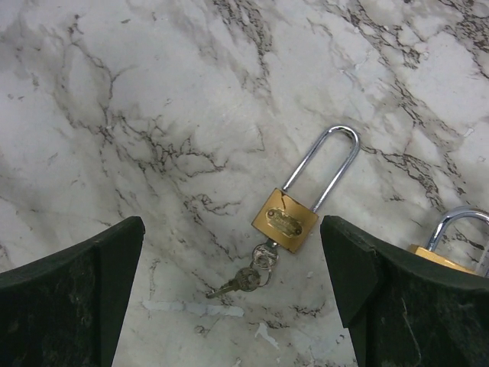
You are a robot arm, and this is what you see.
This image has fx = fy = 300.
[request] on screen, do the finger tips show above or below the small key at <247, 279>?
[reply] Above.
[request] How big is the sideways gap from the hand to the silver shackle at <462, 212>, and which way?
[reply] Right by 12.7 centimeters.
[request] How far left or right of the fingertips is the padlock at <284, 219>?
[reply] Right by 2.9 centimeters.
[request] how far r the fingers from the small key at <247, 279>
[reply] Around 4.9 centimeters.
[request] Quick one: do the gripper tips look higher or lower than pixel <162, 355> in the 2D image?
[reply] Higher.
